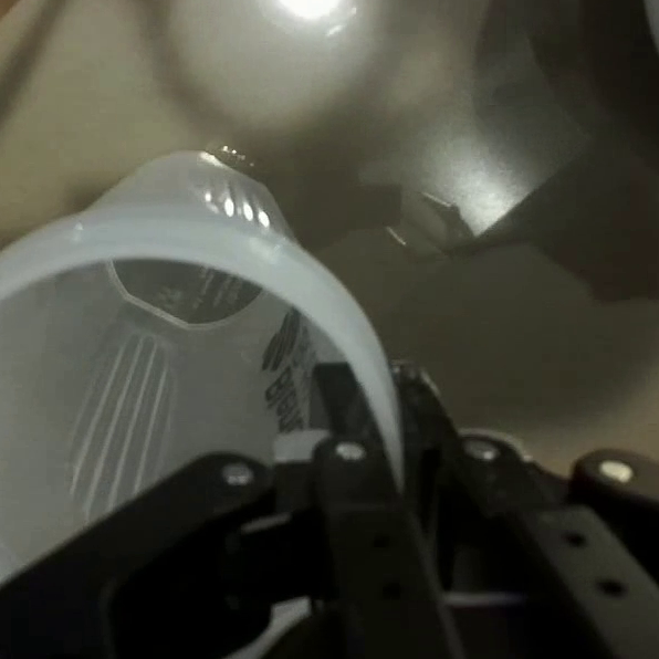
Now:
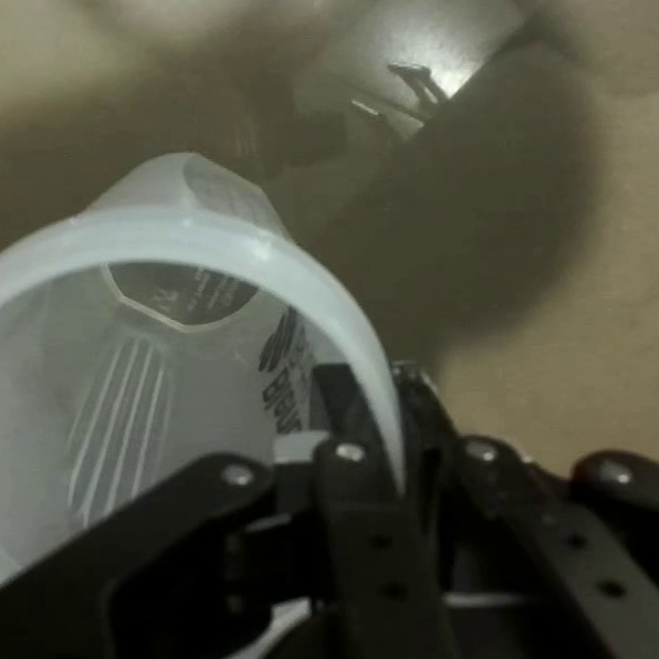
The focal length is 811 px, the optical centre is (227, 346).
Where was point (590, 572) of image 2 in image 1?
on the gripper
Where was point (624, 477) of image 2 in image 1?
on the gripper
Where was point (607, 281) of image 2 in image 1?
hidden
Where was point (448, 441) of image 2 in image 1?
on the gripper
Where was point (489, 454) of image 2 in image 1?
on the gripper
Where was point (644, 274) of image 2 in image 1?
hidden
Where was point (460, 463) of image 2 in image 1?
on the gripper
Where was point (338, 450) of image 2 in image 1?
on the gripper
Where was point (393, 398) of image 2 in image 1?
on the gripper
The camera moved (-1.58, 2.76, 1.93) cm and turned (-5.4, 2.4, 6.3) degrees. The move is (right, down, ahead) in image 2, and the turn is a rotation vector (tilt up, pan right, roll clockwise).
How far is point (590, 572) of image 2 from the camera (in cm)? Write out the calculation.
Match in image 1: it moves with the camera, so can't triangulate
Depth ≈ 9.2 cm
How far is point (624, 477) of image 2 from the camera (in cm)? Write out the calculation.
Match in image 1: it moves with the camera, so can't triangulate
Depth ≈ 11.9 cm
